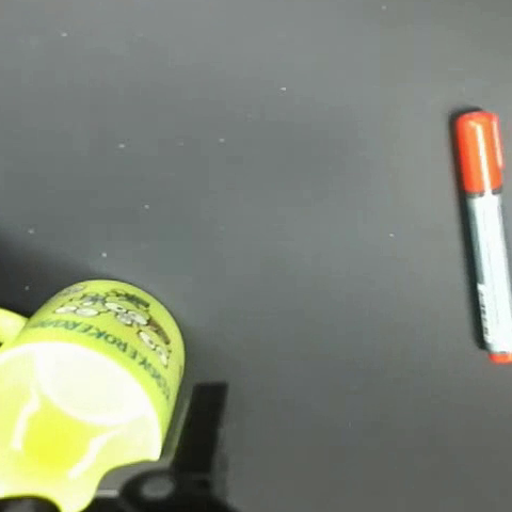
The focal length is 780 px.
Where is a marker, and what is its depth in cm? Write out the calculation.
Pixel: (490, 243)
Edges: (475, 111), (502, 362)
Span in the image = √((502 - 475)² + (362 - 111)²) = 252 px
Actual span ≈ 13.3 cm
Distance = focal length · actual span / span in the image = 780 · 13.3 / 252 = 41.2 cm
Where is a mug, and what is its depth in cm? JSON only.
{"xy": [108, 333], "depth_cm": 34.5}
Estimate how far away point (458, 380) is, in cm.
43.7
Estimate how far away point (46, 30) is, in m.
0.37
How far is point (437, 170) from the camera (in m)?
0.40
